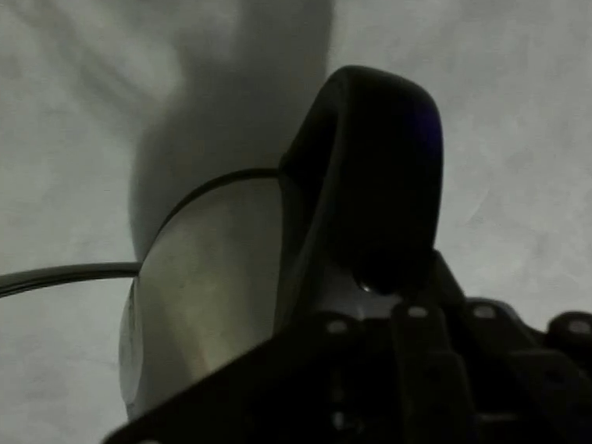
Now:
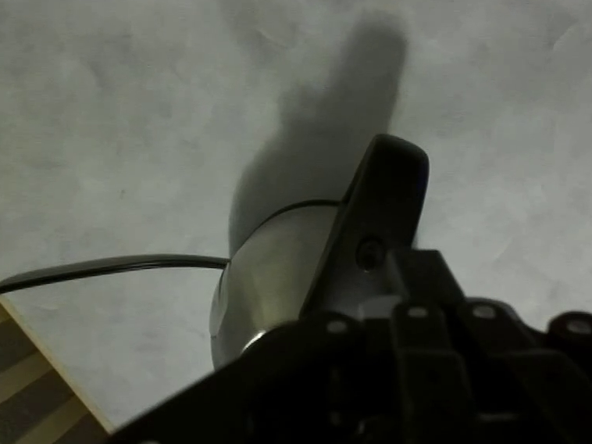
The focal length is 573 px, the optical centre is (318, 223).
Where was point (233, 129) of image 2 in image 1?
[115, 86]
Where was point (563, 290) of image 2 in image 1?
[550, 243]
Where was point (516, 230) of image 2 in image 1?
[493, 179]
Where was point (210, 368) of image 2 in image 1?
[136, 405]
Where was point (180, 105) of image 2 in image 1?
[32, 59]
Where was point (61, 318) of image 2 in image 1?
out of view
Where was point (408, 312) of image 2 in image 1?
on the gripper
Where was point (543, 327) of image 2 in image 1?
on the gripper
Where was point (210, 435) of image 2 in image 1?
on the gripper
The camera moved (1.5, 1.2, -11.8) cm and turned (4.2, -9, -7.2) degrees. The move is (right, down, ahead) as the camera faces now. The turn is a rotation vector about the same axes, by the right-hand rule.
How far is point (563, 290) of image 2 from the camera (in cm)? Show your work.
Match in image 1: (550, 243)
Lens distortion: small
With the camera's turn undone = (550, 243) rotated by (-4.2, 9, 7.2) degrees = (657, 326)
Parallax in x = 657 − 563 = 94 px
Pixels from centre = 657 − 318 = 339 px
Depth = (focal length × move right − pixels from centre × move ahead) / parallax = (573 × 1.5 − 339 × (-11.8)) / 94 = (859.5 − (-4000.2)) / 94 = 4859.7 / 94 = 51.7 cm
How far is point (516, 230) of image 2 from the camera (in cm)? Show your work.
Match in image 1: (493, 179)
Lens distortion: small
With the camera's turn undone = (493, 179) rotated by (-4.2, 9, 7.2) degrees = (598, 249)
Parallax in x = 598 − 516 = 82 px
Pixels from centre = 598 − 318 = 280 px
Depth = (focal length × move right − pixels from centre × move ahead) / parallax = (573 × 1.5 − 280 × (-11.8)) / 82 = (859.5 − (-3304)) / 82 = 4163.5 / 82 = 50.8 cm
